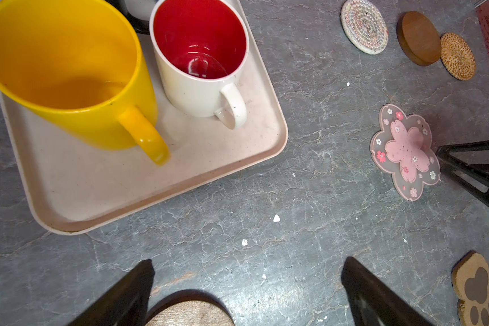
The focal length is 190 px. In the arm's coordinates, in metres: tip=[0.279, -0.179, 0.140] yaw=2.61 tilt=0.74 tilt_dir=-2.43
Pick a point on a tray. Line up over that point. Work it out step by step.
Tray: pixel (85, 185)
Going straight down, the gripper lands at: (212, 234)
Error right in the picture ≈ -0.126 m
Error up in the picture ≈ 0.049 m
Picture right, in the arm's axes = (cos(yaw), sin(yaw)) = (cos(2.61), sin(2.61)) = (-0.862, 0.507)
Picture up, in the arm's axes = (-sin(yaw), cos(yaw)) = (-0.507, -0.862)
Move = error right × picture right + error up × picture up = -0.126 × (-0.862, 0.507) + 0.049 × (-0.507, -0.862) = (0.084, -0.106) m
Target = tip + move = (0.279, -0.179) + (0.084, -0.106) = (0.363, -0.285) m
Length of the move = √(0.084² + (-0.106)²) = 0.135 m
Lined up to begin with (within 0.02 m)? 0.135 ≥ 0.02, so no
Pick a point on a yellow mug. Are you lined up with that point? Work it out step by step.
Yellow mug: pixel (59, 49)
Going straight down, the gripper lands at: (212, 234)
Error right in the picture ≈ -0.132 m
Error up in the picture ≈ 0.141 m
Picture right, in the arm's axes = (cos(yaw), sin(yaw)) = (cos(2.61), sin(2.61)) = (-0.862, 0.507)
Picture up, in the arm's axes = (-sin(yaw), cos(yaw)) = (-0.507, -0.862)
Move = error right × picture right + error up × picture up = -0.132 × (-0.862, 0.507) + 0.141 × (-0.507, -0.862) = (0.042, -0.188) m
Target = tip + move = (0.279, -0.179) + (0.042, -0.188) = (0.321, -0.367) m
Length of the move = √(0.042² + (-0.188)²) = 0.193 m
Lined up (within 0.02 m)? 0.193 ≥ 0.02, so no
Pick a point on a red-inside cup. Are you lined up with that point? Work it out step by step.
Red-inside cup: pixel (197, 27)
Going straight down, the gripper lands at: (212, 234)
Error right in the picture ≈ -0.030 m
Error up in the picture ≈ 0.201 m
Picture right, in the arm's axes = (cos(yaw), sin(yaw)) = (cos(2.61), sin(2.61)) = (-0.862, 0.507)
Picture up, in the arm's axes = (-sin(yaw), cos(yaw)) = (-0.507, -0.862)
Move = error right × picture right + error up × picture up = -0.030 × (-0.862, 0.507) + 0.201 × (-0.507, -0.862) = (-0.076, -0.188) m
Target = tip + move = (0.279, -0.179) + (-0.076, -0.188) = (0.203, -0.367) m
Length of the move = √((-0.076)² + (-0.188)²) = 0.203 m
Lined up (within 0.02 m)? 0.203 ≥ 0.02, so no
